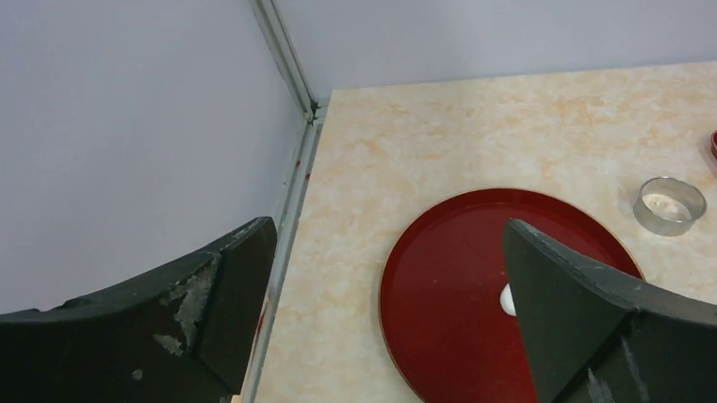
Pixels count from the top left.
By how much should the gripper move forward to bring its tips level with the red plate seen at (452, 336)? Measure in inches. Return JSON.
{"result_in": 3.2}
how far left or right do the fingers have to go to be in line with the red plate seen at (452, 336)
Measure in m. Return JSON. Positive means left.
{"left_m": -0.078}
